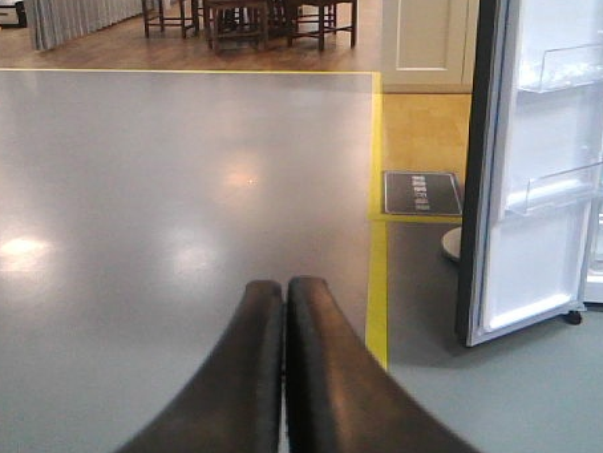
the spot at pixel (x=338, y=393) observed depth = 8.2 cm
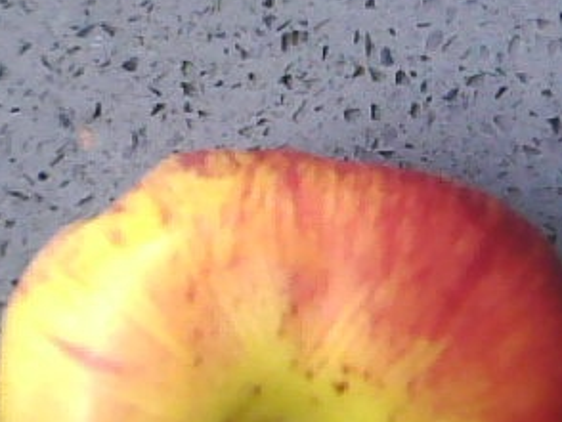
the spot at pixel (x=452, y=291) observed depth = 9.1 cm
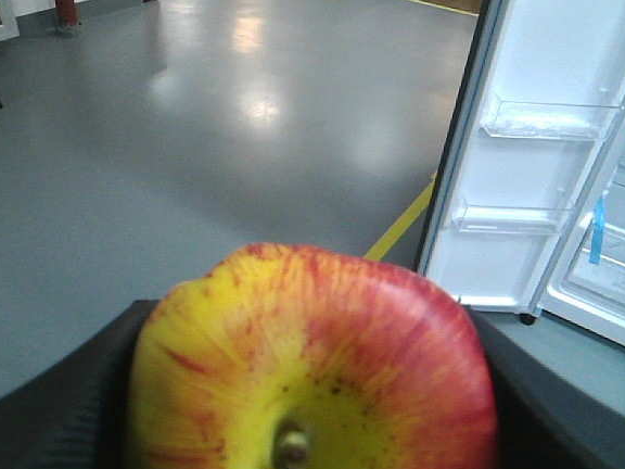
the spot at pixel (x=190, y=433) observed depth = 8.3 cm
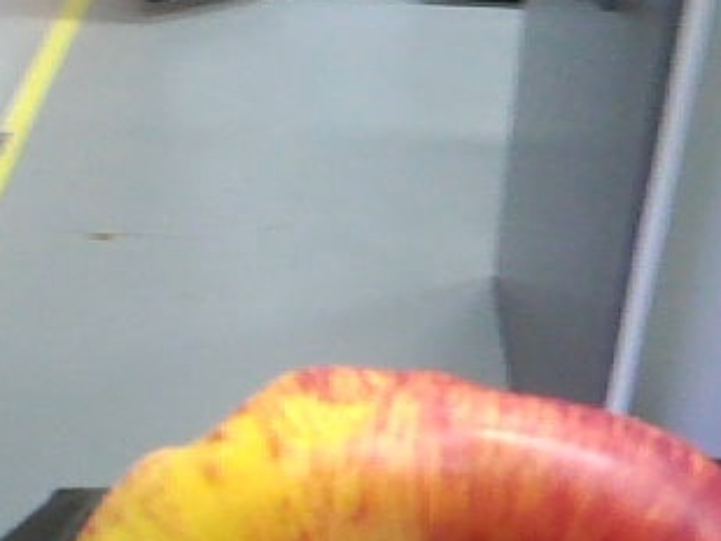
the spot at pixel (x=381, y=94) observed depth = 269.9 cm
